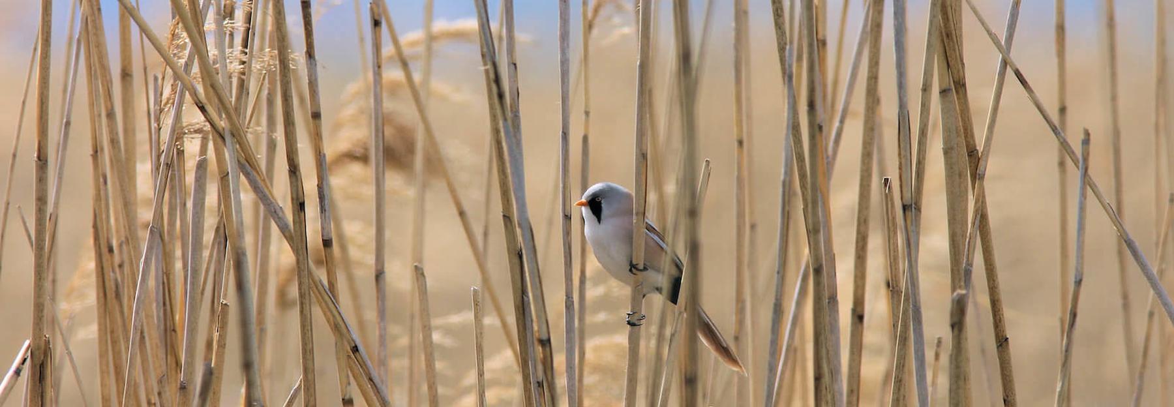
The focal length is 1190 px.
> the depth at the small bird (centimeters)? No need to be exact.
73cm
